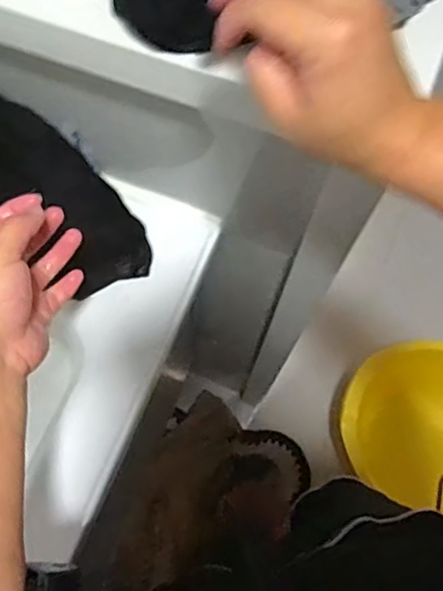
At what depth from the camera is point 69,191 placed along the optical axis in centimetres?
56.8

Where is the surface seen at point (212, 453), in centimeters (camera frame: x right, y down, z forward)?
(-2.2, 33.1, 130.8)

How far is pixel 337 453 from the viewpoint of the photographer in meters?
1.37

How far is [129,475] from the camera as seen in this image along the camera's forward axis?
4.020 feet

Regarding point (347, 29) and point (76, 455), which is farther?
point (76, 455)

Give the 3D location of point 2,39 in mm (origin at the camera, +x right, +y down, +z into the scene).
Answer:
(-174, -204, 453)

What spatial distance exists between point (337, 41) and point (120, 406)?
41.4 cm

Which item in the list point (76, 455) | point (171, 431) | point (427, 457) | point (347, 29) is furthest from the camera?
point (427, 457)

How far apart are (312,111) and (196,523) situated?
1121 mm

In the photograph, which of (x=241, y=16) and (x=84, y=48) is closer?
(x=241, y=16)

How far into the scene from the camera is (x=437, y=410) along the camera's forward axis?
4.644 feet

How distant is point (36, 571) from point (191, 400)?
3.305ft

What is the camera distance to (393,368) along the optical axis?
1.43 metres

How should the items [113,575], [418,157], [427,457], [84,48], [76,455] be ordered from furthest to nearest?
[427,457]
[113,575]
[76,455]
[84,48]
[418,157]

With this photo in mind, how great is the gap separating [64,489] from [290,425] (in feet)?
2.97

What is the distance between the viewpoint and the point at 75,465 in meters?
0.56

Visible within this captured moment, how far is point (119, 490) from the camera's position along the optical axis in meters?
1.21

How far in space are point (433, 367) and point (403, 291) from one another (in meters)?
0.18

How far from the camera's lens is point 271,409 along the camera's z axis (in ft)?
4.60

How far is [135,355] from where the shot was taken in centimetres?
59.3

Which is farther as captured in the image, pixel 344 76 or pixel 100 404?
pixel 100 404

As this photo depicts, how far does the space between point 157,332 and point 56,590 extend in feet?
0.91

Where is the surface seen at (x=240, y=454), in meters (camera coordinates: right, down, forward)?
(0.037, 0.333, 1.306)
